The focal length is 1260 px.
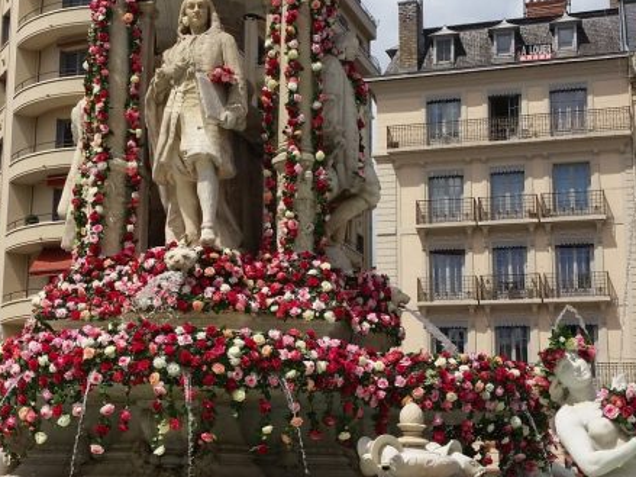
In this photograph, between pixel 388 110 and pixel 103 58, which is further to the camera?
pixel 388 110

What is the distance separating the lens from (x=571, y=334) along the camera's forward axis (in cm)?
956

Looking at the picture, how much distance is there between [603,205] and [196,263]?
4386 centimetres

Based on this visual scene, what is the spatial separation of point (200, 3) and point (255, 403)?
15.5 feet

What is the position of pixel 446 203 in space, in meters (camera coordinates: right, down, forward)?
(5.62, -1.53, 56.12)

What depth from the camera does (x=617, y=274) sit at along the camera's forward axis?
175ft

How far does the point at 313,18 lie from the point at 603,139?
138 ft

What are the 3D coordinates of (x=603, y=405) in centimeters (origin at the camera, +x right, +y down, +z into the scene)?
(201, 118, 913)

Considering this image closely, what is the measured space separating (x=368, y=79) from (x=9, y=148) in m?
17.5

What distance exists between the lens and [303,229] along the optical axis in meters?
13.3

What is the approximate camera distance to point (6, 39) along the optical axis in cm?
5345

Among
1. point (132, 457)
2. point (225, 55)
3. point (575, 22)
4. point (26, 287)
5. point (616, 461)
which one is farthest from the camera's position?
point (575, 22)

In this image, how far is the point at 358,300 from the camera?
508 inches

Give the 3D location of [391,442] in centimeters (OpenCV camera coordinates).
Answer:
(62, 172, 1071)

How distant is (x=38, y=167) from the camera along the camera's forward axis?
47.5 meters

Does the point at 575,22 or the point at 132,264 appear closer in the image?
the point at 132,264

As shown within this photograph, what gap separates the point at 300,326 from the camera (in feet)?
39.7

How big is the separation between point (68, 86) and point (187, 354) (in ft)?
126

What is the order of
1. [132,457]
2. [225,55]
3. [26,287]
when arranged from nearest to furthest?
[132,457] < [225,55] < [26,287]

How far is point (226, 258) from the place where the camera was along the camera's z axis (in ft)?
40.7

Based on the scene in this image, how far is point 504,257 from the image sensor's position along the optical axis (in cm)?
5475

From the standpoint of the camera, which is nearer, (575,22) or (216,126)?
(216,126)

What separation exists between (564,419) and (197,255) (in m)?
4.28
